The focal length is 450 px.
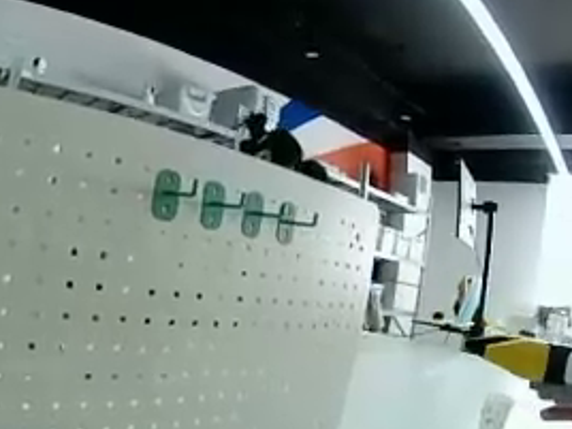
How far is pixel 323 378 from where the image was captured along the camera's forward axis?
56.4cm

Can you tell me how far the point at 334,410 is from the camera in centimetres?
59.4

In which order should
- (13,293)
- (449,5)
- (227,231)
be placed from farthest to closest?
(449,5) → (227,231) → (13,293)

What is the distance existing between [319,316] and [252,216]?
0.168m

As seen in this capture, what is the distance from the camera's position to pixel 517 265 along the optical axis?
504.5 cm

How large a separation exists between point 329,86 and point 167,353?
3.869 meters

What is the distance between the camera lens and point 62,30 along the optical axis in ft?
8.592

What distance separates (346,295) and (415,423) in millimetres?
440

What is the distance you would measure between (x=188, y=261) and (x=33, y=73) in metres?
2.138

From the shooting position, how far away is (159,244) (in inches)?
14.78

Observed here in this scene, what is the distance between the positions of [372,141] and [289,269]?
189.62 inches

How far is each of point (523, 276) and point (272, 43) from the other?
3932 mm

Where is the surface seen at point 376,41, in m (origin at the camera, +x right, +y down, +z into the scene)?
(0.802, -1.366, 3.422)

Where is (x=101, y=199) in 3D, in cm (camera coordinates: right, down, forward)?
(-14.4, -1.3, 33.4)

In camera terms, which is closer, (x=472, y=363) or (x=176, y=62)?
(x=472, y=363)

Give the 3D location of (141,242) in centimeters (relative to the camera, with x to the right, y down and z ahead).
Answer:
(-12.0, 2.3, 36.3)

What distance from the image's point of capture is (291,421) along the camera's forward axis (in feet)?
1.719

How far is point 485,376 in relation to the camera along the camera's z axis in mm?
1434

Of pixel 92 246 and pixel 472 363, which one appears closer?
pixel 92 246

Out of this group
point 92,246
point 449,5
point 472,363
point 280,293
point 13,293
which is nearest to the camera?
point 13,293

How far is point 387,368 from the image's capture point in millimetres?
1362

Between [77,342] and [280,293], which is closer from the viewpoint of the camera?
[77,342]

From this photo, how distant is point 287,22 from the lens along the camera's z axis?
3.164 meters
